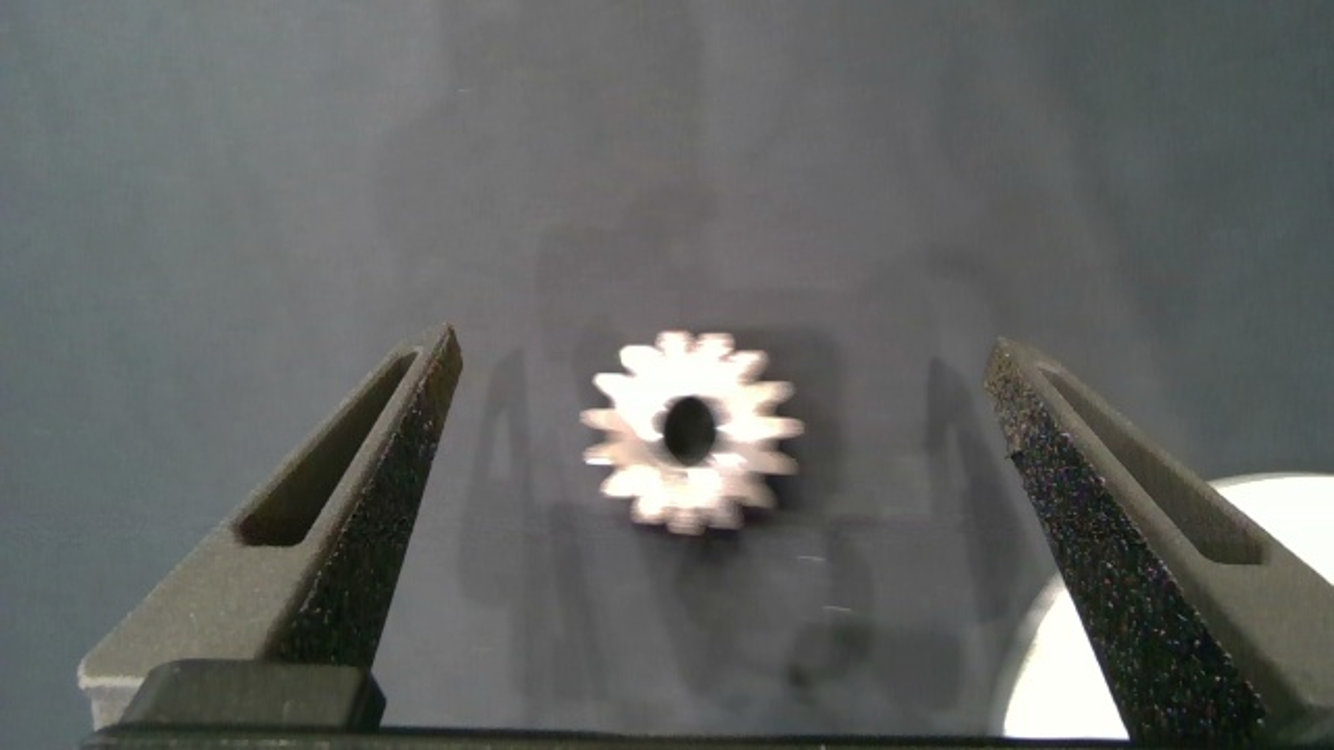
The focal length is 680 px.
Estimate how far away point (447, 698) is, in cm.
16.9
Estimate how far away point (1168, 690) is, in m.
0.077
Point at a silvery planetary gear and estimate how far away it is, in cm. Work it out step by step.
Position in the image: (688, 378)
Edges: (605, 432), (799, 432)
Span in pixels = 799 - 605 = 194 px
Real span ~ 4.1 cm
Distance from the camera = focal length * real span / span in pixels = 680 * 4.1 / 194 = 14.4 cm
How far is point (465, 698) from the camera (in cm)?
16.9
